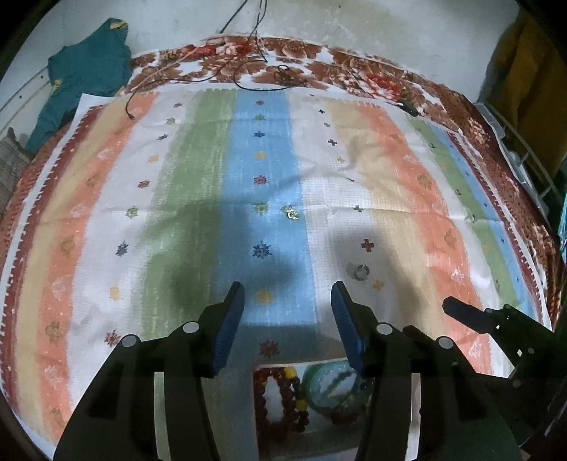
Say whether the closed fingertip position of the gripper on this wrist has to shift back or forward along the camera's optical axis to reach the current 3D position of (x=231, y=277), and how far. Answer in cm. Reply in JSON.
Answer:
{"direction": "forward", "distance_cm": 11.0}

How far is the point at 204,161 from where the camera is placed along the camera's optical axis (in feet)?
1.06

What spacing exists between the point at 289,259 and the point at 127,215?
239mm

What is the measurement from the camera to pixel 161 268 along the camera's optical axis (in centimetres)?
22.6

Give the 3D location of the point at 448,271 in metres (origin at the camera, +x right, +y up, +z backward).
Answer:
(0.269, -0.063, -0.289)

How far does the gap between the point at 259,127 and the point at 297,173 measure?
0.14 meters

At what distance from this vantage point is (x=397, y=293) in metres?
0.26

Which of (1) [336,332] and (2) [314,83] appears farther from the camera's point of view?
(2) [314,83]

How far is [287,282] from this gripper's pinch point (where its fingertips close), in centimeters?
12.1

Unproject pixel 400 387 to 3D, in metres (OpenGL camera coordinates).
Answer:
(0.034, -0.046, -0.047)

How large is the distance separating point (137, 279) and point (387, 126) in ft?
2.01

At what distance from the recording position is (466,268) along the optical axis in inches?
11.74

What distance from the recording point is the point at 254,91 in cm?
46.2

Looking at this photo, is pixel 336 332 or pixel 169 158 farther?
pixel 169 158

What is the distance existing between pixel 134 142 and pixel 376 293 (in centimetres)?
49.4

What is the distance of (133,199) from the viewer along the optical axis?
26.5cm

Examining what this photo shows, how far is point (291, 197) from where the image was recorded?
306mm

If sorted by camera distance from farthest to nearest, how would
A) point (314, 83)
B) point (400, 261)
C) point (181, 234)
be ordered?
1. point (314, 83)
2. point (400, 261)
3. point (181, 234)

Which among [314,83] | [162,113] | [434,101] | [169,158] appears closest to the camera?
[169,158]

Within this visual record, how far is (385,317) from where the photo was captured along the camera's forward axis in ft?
0.78

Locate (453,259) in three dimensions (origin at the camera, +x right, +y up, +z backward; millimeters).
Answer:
(294, -45, -302)

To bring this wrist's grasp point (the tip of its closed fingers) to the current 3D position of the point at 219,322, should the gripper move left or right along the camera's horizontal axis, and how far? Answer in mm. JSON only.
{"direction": "left", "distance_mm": 28}

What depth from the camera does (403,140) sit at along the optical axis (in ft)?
1.50

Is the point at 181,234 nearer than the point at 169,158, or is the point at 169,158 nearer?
the point at 181,234

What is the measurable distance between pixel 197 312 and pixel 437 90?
3.823 ft

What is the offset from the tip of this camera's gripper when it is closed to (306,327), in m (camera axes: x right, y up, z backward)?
(0.022, -0.069, -0.095)

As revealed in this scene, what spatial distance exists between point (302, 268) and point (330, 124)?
336mm
